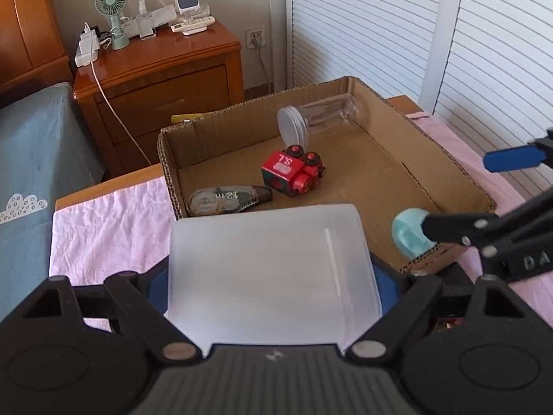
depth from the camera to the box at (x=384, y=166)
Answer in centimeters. 35.9 centimeters
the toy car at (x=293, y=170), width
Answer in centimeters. 5.7 centimeters
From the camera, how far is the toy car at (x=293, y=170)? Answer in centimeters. 32.1 centimeters
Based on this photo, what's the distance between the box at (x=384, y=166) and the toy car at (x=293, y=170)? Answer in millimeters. 116 millimeters
